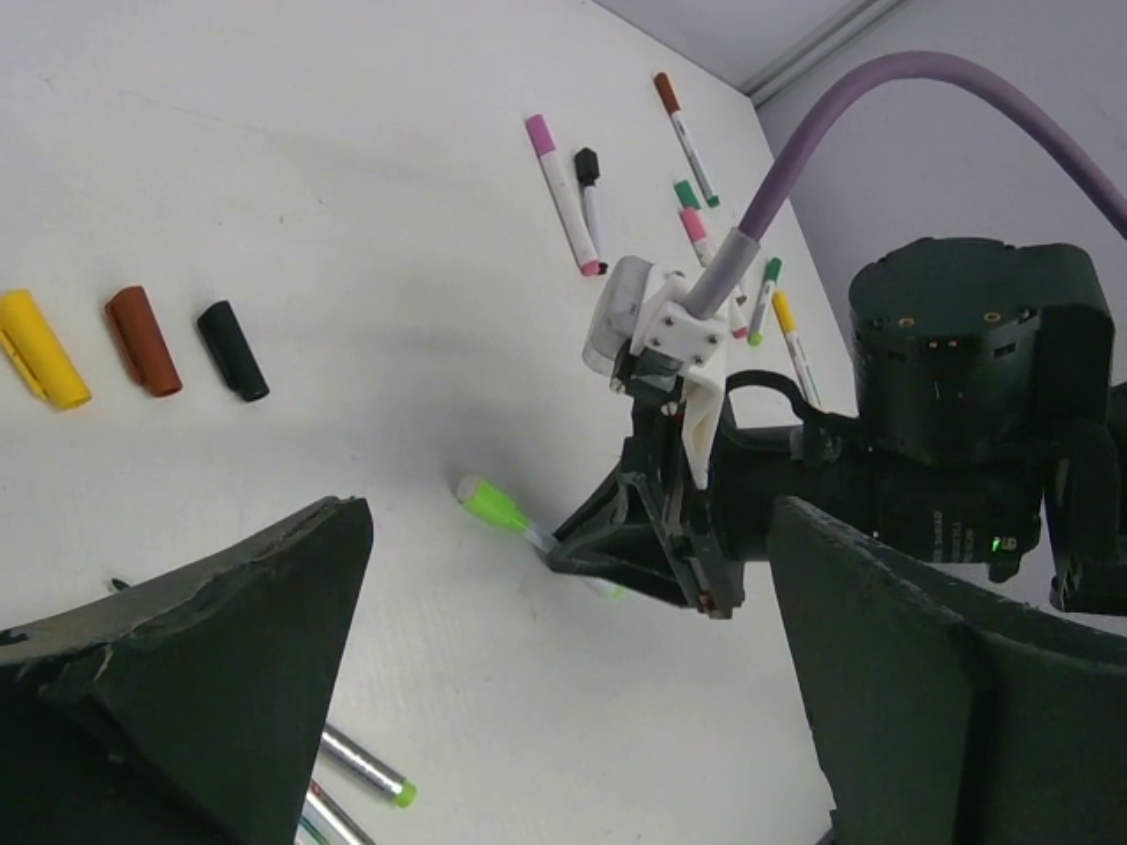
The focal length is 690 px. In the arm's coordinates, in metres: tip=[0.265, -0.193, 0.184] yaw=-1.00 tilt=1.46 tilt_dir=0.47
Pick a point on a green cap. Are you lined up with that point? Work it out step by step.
Green cap: pixel (479, 497)
Spot straight below the gripper: (263, 643)
Offset right in the picture: about 0.082 m
Offset up in the picture: about 0.083 m
Picture right, in the arm's axes = (cos(yaw), sin(yaw)) = (cos(-1.00), sin(-1.00)) = (0.540, -0.841)
Picture up, in the arm's axes = (-sin(yaw), cos(yaw)) = (0.841, 0.540)
Move = offset right * picture right + offset up * picture up = 0.082 * (0.540, -0.841) + 0.083 * (0.841, 0.540) = (0.114, -0.024) m
New position = tip + move = (0.265, -0.193) + (0.114, -0.024) = (0.379, -0.217) m
Distance to move = sqrt(0.114^2 + (-0.024)^2) = 0.116 m
Lined up (within 0.02 m)? 0.116 >= 0.02, so no
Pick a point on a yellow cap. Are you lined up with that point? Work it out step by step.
Yellow cap: pixel (29, 342)
Spot straight below the gripper: (263, 643)
Offset right in the picture: about -0.104 m
Offset up in the picture: about 0.079 m
Picture right, in the arm's axes = (cos(yaw), sin(yaw)) = (cos(-1.00), sin(-1.00)) = (0.540, -0.841)
Picture up, in the arm's axes = (-sin(yaw), cos(yaw)) = (0.841, 0.540)
Move = offset right * picture right + offset up * picture up = -0.104 * (0.540, -0.841) + 0.079 * (0.841, 0.540) = (0.010, 0.130) m
New position = tip + move = (0.265, -0.193) + (0.010, 0.130) = (0.275, -0.063) m
Distance to move = sqrt(0.010^2 + 0.130^2) = 0.130 m
Lined up (within 0.02 m)? 0.130 >= 0.02, so no
